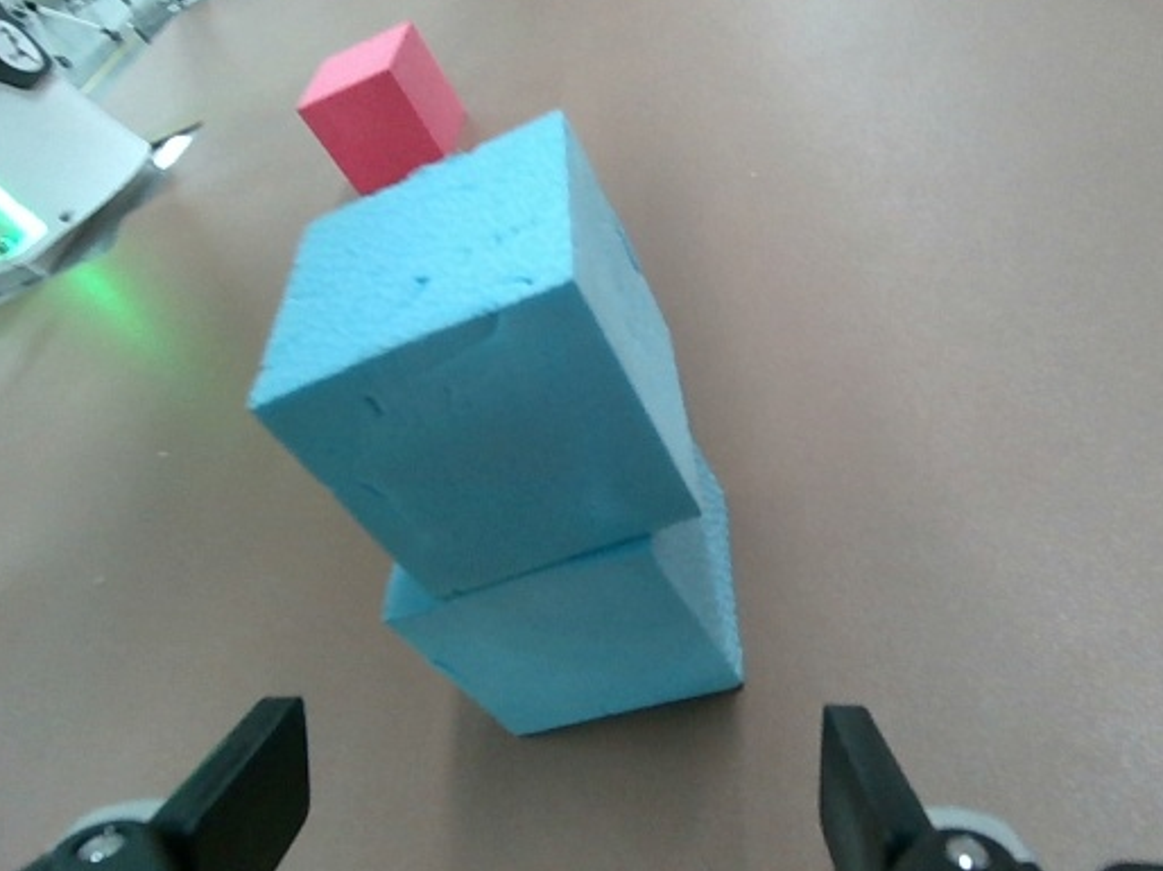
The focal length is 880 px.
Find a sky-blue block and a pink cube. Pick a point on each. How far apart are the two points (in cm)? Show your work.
Sky-blue block: pixel (467, 372), depth ≈ 14.2 cm
Pink cube: pixel (381, 105), depth ≈ 45.9 cm
Difference across the image ≈ 18.5 cm
Depth difference = 45.9 − 14.2 = 31.7 cm
Total distance = √(difference across the image² + depth difference²) = √(18.5² + 31.7²) = 36.7 cm
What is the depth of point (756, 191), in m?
0.35
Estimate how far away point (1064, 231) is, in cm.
26.5
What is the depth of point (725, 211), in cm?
34.5
